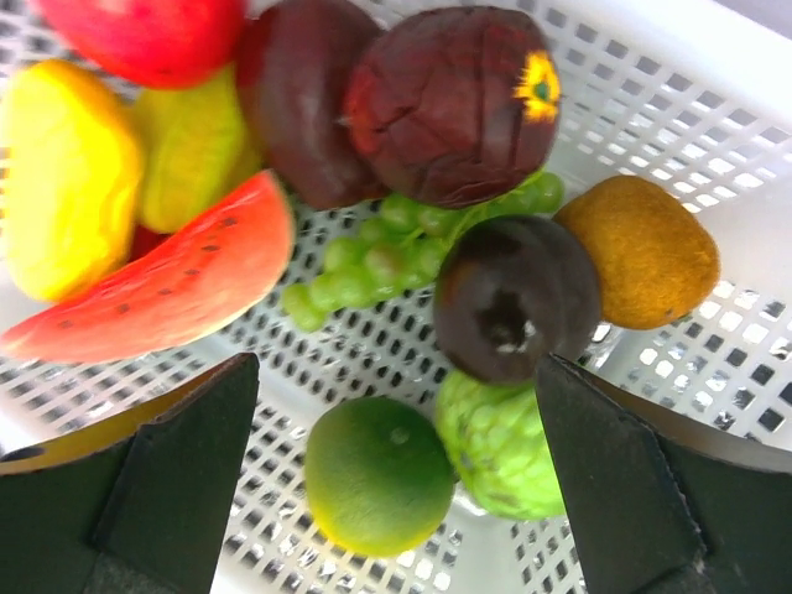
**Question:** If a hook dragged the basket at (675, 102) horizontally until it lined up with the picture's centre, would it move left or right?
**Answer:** Left.

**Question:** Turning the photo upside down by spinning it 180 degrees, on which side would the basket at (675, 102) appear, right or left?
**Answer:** Left.

